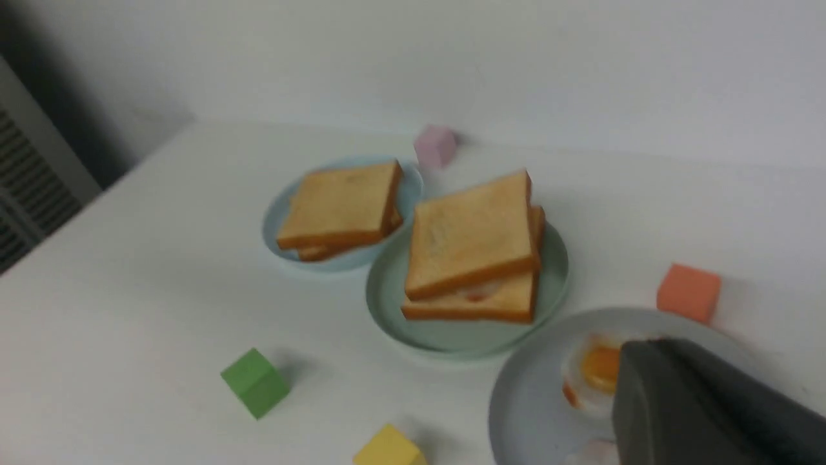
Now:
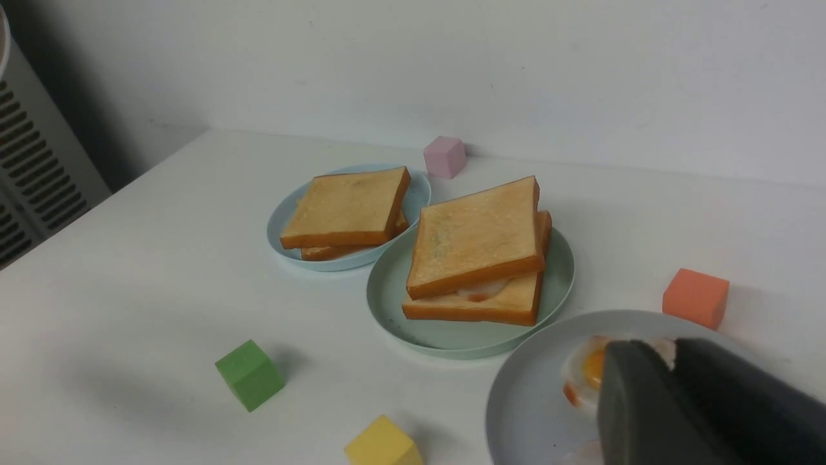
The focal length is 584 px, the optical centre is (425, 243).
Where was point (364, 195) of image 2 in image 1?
[357, 192]
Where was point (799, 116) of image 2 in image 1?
[790, 102]
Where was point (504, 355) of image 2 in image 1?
[504, 355]
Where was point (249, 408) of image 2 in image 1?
[256, 416]
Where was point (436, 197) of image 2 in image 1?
[429, 190]
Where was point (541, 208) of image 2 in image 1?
[534, 203]
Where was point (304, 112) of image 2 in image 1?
[291, 103]
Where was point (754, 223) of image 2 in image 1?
[745, 210]
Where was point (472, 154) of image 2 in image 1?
[462, 141]
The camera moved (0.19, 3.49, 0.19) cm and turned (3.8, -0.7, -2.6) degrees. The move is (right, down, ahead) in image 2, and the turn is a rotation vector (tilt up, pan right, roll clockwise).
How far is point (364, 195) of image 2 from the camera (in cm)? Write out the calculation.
Match in image 1: (357, 192)
Lens distortion: small
Without the rotation = (357, 192) rotated by (-3.8, 0.7, 2.6) degrees = (366, 228)
Shift in y = 228 - 195 = 33 px
Pixels from centre = 228 - 243 = -15 px
Depth = (focal length · move down - pixels from centre · move ahead) / shift = (584 · 3.49 - (-15) · 0.19) / 33 = (2038.16 - (-2.85)) / 33 = 2041.01 / 33 = 61.8 cm
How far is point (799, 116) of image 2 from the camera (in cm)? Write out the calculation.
Match in image 1: (790, 102)
Lens distortion: small
Without the rotation = (790, 102) rotated by (-3.8, 0.7, 2.6) degrees = (800, 158)
Shift in y = 158 - 116 = 42 px
Pixels from centre = 158 - 243 = -85 px
Depth = (focal length · move down - pixels from centre · move ahead) / shift = (584 · 3.49 - (-85) · 0.19) / 42 = (2038.16 - (-16.15)) / 42 = 2054.31 / 42 = 48.9 cm
